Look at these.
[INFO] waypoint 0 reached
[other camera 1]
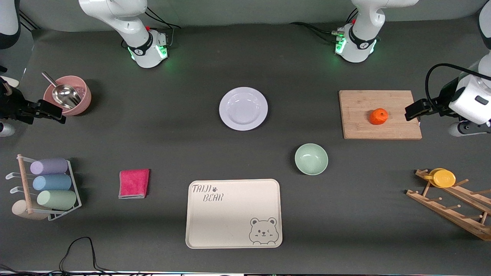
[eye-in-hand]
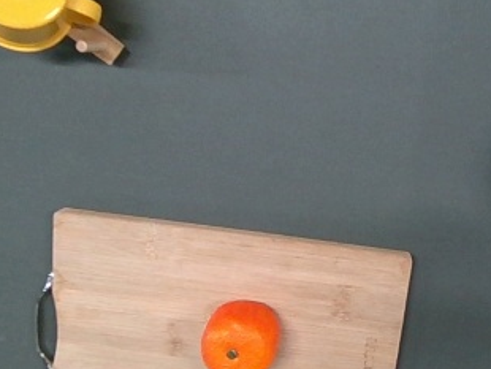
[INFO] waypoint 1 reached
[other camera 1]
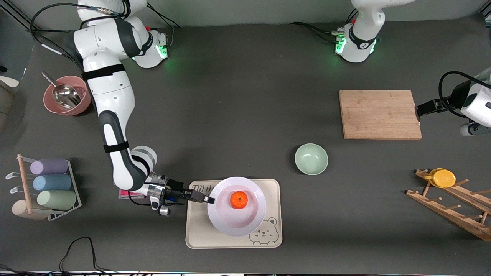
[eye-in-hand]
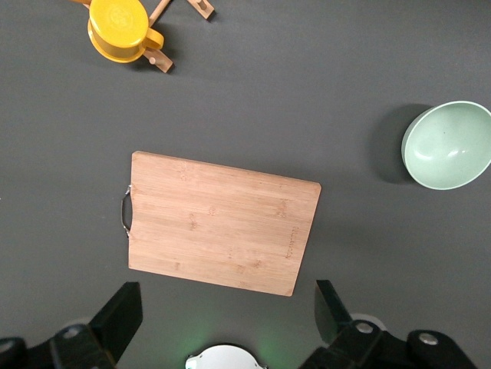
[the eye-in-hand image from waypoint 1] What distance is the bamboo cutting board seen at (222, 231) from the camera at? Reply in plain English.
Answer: That's 0.55 meters.
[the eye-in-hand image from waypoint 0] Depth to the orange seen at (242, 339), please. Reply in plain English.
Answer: Maybe 0.53 meters.
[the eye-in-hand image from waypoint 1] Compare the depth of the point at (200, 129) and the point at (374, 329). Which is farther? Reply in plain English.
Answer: The point at (200, 129) lies farther out.
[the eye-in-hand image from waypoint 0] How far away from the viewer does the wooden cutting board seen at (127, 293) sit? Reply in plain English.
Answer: Looks like 0.60 meters.
